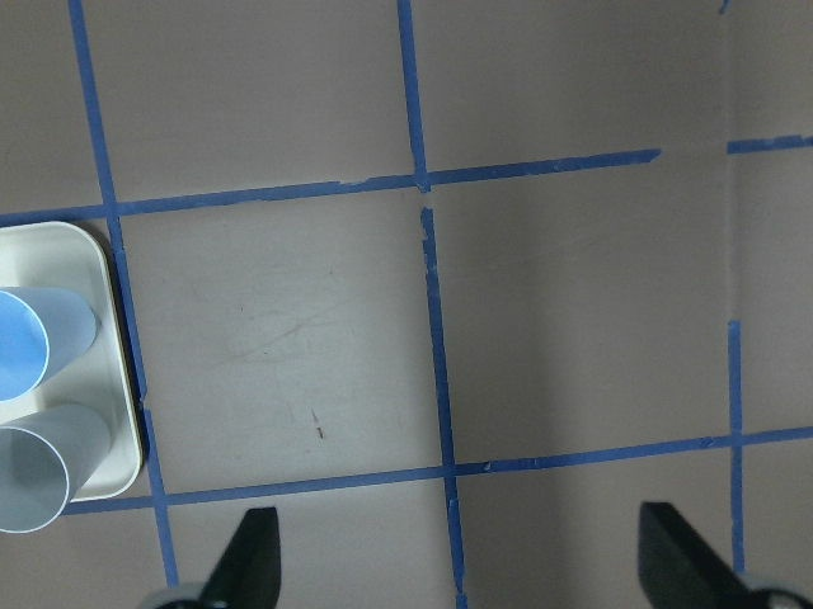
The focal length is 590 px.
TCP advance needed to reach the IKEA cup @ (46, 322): 226 millimetres
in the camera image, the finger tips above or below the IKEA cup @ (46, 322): below
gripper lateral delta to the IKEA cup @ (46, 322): left: 252 millimetres
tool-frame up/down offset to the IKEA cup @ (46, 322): up: 21 millimetres
